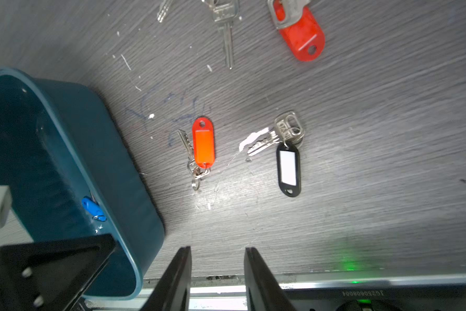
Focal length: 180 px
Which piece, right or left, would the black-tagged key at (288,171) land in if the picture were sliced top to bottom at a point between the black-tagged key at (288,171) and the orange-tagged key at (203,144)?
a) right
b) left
a) right
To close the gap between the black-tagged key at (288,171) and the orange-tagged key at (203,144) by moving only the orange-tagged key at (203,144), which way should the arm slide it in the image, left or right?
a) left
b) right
b) right
